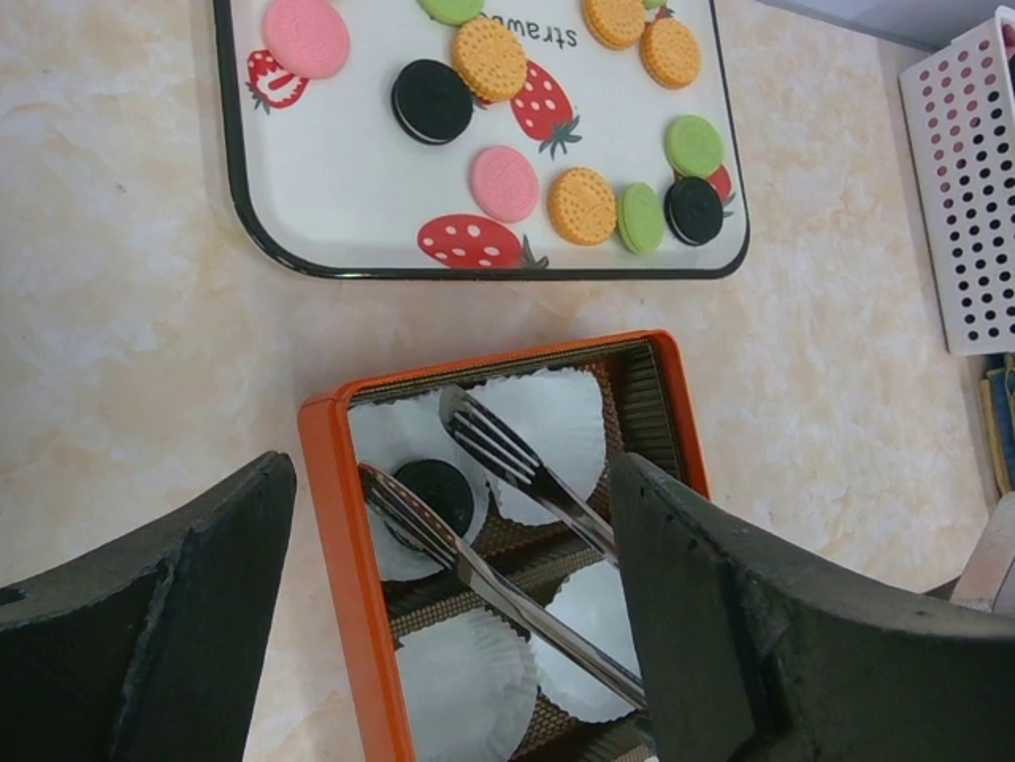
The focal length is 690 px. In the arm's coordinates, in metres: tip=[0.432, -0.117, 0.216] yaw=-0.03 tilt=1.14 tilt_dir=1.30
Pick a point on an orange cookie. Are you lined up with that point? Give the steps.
Orange cookie: pixel (579, 191)
Where the gripper would land if lowered straight down: (258, 499)
Offset right in the picture ≈ 0.175 m
Offset up in the picture ≈ 0.187 m
Picture right, in the arm's axes = (cos(yaw), sin(yaw)) = (cos(-0.03), sin(-0.03)) = (1.000, -0.030)
Picture up, in the arm's axes = (-sin(yaw), cos(yaw)) = (0.030, 1.000)
Move = offset right * picture right + offset up * picture up = 0.175 * (1.000, -0.030) + 0.187 * (0.030, 1.000) = (0.181, 0.182) m
Goal = tip + move = (0.432, -0.117) + (0.181, 0.182) = (0.613, 0.065) m
Length of the move = sqrt(0.181^2 + 0.182^2) = 0.257 m
Lined up (within 0.02 m)? 0.257 >= 0.02, so no
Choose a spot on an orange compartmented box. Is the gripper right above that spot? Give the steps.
Orange compartmented box: pixel (538, 554)
Where the gripper would land if lowered straight down: (258, 499)
Offset right in the picture ≈ 0.142 m
Offset up in the picture ≈ -0.026 m
Picture right, in the arm's axes = (cos(yaw), sin(yaw)) = (cos(-0.03), sin(-0.03)) = (1.000, -0.030)
Picture up, in the arm's axes = (-sin(yaw), cos(yaw)) = (0.030, 1.000)
Move = offset right * picture right + offset up * picture up = 0.142 * (1.000, -0.030) + (-0.026) * (0.030, 1.000) = (0.141, -0.030) m
Goal = tip + move = (0.432, -0.117) + (0.141, -0.030) = (0.573, -0.147) m
Length of the move = sqrt(0.141^2 + (-0.030)^2) = 0.144 m
Lined up (within 0.02 m)? 0.144 >= 0.02, so no
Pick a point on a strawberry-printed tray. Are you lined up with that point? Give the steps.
Strawberry-printed tray: pixel (351, 197)
Where the gripper would land if lowered straight down: (258, 499)
Offset right in the picture ≈ 0.036 m
Offset up in the picture ≈ 0.155 m
Picture right, in the arm's axes = (cos(yaw), sin(yaw)) = (cos(-0.03), sin(-0.03)) = (1.000, -0.030)
Picture up, in the arm's axes = (-sin(yaw), cos(yaw)) = (0.030, 1.000)
Move = offset right * picture right + offset up * picture up = 0.036 * (1.000, -0.030) + 0.155 * (0.030, 1.000) = (0.041, 0.154) m
Goal = tip + move = (0.432, -0.117) + (0.041, 0.154) = (0.473, 0.037) m
Length of the move = sqrt(0.041^2 + 0.154^2) = 0.159 m
Lined up (within 0.02 m)? 0.159 >= 0.02, so no
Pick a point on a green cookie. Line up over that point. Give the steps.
Green cookie: pixel (692, 142)
Where the gripper would land if lowered straight down: (258, 499)
Offset right in the picture ≈ 0.275 m
Offset up in the picture ≈ 0.248 m
Picture right, in the arm's axes = (cos(yaw), sin(yaw)) = (cos(-0.03), sin(-0.03)) = (1.000, -0.030)
Picture up, in the arm's axes = (-sin(yaw), cos(yaw)) = (0.030, 1.000)
Move = offset right * picture right + offset up * picture up = 0.275 * (1.000, -0.030) + 0.248 * (0.030, 1.000) = (0.282, 0.240) m
Goal = tip + move = (0.432, -0.117) + (0.282, 0.240) = (0.714, 0.123) m
Length of the move = sqrt(0.282^2 + 0.240^2) = 0.370 m
Lined up before moving (within 0.02 m)? 0.370 >= 0.02, so no
